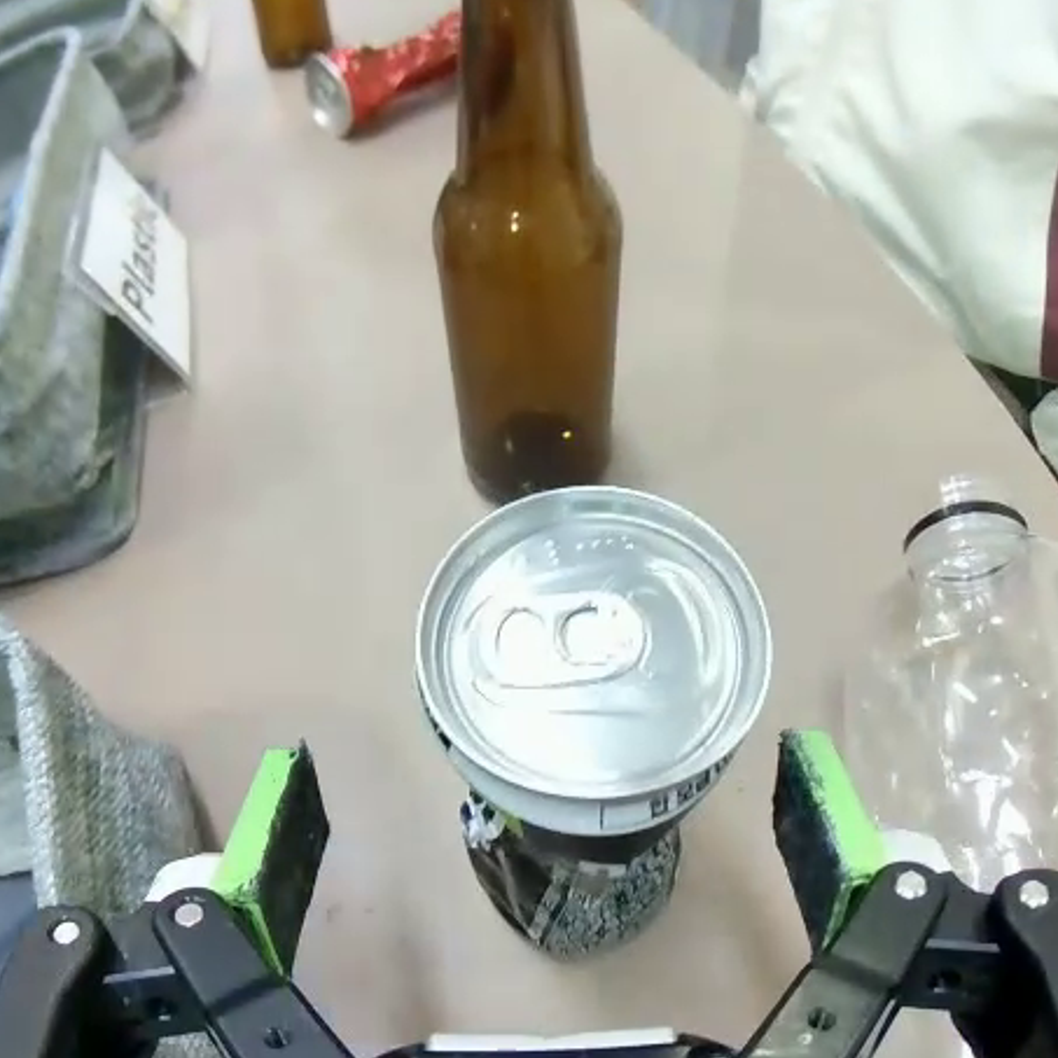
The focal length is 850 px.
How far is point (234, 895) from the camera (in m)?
0.098
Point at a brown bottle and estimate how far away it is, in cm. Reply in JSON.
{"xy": [526, 216], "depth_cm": 20.9}
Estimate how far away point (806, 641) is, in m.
0.271
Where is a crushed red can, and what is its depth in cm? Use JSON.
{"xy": [353, 82], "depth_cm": 43.2}
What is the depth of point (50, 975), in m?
0.076
